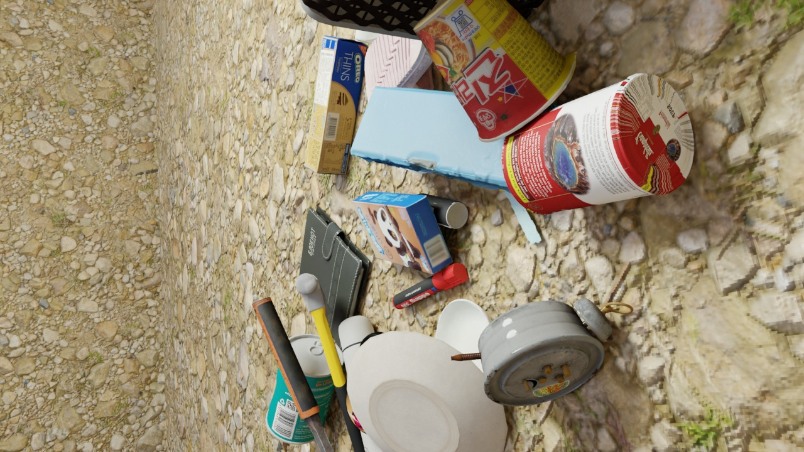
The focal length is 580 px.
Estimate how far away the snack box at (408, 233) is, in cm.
70.9
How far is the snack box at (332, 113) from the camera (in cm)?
89.9
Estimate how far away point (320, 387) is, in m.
0.88
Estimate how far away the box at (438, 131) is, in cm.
61.0
